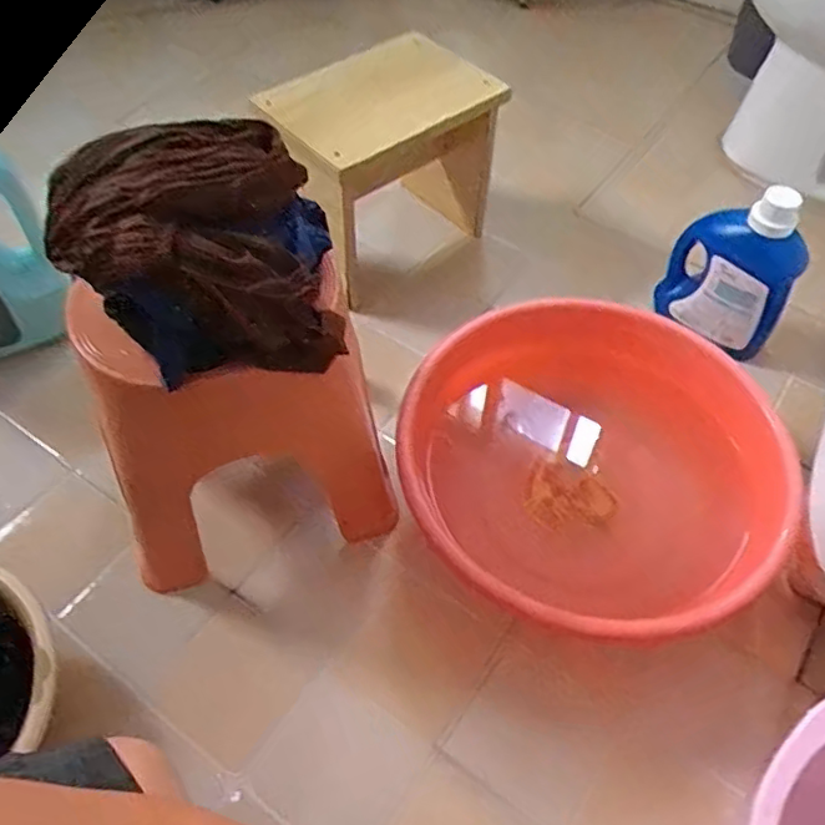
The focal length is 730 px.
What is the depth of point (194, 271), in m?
0.603
